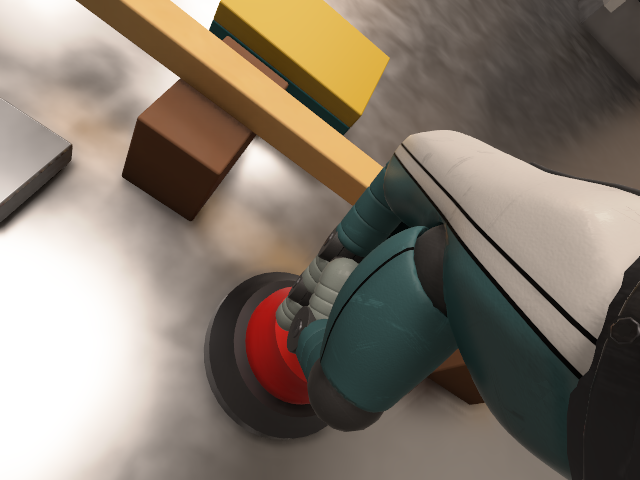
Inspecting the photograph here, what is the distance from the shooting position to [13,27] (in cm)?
31.4

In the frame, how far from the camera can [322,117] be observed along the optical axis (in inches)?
16.39

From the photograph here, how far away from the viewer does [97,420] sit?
0.786ft

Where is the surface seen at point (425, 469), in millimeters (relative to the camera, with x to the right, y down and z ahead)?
(85, 185, 337)

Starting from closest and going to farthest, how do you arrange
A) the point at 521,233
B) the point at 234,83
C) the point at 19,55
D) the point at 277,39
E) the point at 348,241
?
1. the point at 521,233
2. the point at 348,241
3. the point at 234,83
4. the point at 19,55
5. the point at 277,39

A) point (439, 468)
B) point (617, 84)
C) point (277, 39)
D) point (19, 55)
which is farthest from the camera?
point (617, 84)

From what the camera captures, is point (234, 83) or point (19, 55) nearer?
point (234, 83)

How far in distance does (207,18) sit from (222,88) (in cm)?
20.1

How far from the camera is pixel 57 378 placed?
238 mm

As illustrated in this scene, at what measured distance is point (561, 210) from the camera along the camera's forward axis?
0.218ft

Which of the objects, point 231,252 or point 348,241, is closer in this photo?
point 348,241

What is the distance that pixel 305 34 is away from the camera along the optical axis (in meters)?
0.41

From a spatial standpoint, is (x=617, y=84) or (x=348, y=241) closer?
(x=348, y=241)

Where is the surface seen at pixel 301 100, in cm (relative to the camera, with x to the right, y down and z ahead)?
(-1.8, -13.7, 41.0)

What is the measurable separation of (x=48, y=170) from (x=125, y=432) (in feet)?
0.56

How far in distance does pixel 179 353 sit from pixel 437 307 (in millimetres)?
232

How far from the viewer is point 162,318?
0.924ft

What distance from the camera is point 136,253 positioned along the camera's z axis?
0.954 feet

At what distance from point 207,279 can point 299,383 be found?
0.11m

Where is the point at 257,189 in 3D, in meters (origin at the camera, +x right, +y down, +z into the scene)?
(-0.055, -0.045, 0.368)

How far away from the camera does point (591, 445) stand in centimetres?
4.9

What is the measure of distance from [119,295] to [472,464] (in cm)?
32.1

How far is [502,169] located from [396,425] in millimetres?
302
